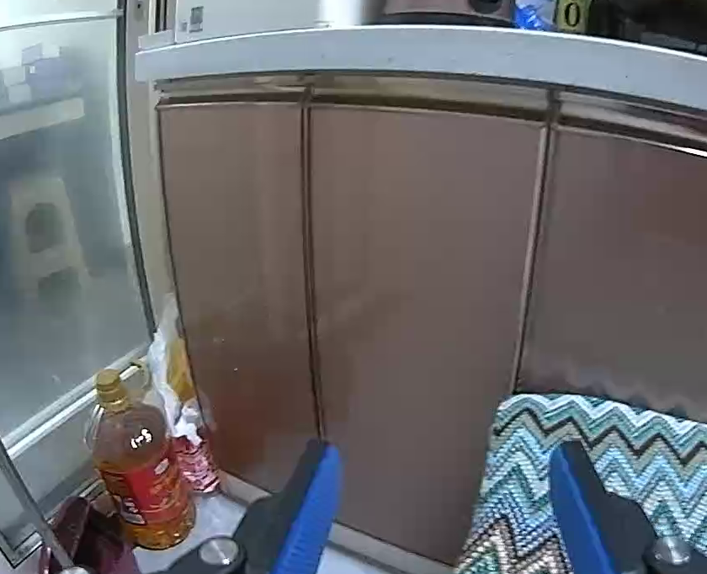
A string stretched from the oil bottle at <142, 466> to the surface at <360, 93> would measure 0.652 m.
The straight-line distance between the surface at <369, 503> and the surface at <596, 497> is 0.717 m.
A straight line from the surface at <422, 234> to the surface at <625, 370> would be 0.249 m long.
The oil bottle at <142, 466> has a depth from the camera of 0.762 m.
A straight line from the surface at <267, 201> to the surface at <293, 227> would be 0.048 m long.
